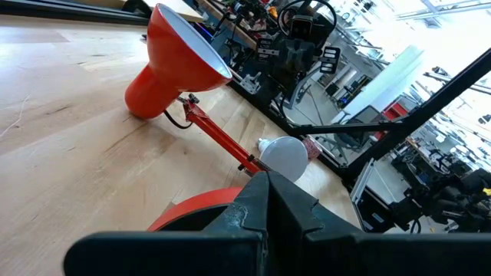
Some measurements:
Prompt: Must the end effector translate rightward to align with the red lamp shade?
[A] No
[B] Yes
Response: A

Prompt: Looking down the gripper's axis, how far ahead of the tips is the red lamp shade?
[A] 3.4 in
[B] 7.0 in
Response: B

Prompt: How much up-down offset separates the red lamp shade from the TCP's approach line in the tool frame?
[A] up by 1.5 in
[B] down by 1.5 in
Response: A

